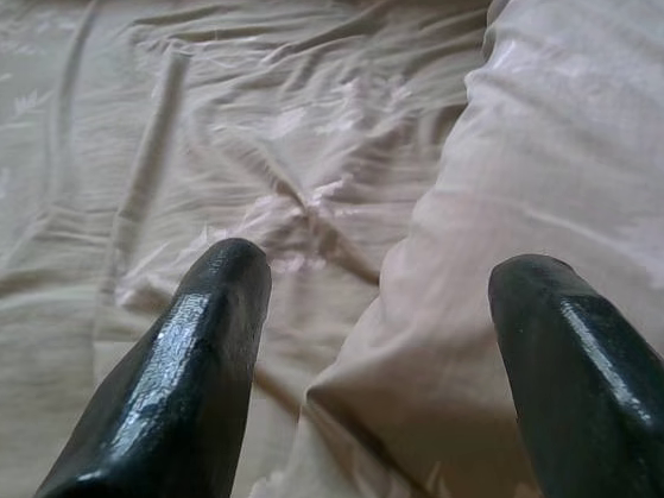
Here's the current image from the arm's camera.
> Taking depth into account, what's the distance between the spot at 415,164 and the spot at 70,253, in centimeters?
31.4 centimeters.
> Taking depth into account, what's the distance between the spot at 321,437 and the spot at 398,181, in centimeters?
24.5 centimeters.
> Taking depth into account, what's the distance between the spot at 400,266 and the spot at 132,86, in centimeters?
48.7 centimeters.
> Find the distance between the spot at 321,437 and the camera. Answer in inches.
10.0 inches.
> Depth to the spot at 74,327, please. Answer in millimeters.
357 millimeters.
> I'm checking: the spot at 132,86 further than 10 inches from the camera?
Yep.
